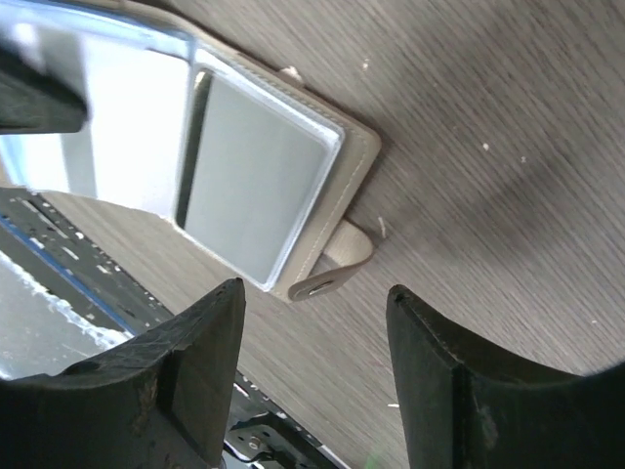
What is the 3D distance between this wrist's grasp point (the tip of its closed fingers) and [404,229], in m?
0.043

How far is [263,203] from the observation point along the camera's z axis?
0.176m

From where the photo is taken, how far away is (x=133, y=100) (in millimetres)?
162

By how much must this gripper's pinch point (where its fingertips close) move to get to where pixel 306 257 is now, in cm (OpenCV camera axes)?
(-0.3, -1.0, 3.9)

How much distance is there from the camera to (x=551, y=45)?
106mm

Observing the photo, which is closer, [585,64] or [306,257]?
[585,64]

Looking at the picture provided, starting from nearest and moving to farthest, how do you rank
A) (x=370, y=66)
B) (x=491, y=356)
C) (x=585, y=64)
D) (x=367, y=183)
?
(x=491, y=356), (x=585, y=64), (x=370, y=66), (x=367, y=183)

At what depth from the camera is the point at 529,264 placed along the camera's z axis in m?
0.147

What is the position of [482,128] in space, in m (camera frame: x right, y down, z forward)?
(0.051, -0.032, 0.126)

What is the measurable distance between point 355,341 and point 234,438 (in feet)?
0.625

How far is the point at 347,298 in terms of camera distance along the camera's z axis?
0.199 metres

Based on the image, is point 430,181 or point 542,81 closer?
point 542,81

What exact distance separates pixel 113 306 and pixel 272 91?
0.238 metres

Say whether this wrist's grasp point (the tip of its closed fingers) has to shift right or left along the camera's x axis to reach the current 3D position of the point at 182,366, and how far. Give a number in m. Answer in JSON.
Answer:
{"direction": "left", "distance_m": 0.026}

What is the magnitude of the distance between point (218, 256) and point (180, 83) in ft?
0.275

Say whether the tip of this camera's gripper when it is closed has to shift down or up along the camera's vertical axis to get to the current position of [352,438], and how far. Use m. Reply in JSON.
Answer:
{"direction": "down", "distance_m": 0.118}

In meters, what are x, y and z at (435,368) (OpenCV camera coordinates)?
(0.025, 0.028, 0.086)

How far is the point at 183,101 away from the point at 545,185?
0.127 m

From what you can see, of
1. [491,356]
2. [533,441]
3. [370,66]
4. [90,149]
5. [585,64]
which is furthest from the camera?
[90,149]

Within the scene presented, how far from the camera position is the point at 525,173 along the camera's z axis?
12.8 centimetres

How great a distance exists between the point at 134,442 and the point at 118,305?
0.270 metres

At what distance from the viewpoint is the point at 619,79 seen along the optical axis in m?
0.104

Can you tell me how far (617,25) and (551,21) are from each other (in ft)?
0.048

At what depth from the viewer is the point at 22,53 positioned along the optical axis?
14.8 cm

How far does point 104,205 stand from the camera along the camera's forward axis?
24.0 centimetres

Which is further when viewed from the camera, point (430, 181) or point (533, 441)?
point (430, 181)

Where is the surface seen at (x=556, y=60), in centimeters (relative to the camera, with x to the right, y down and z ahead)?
(6.3, -4.5, 10.8)
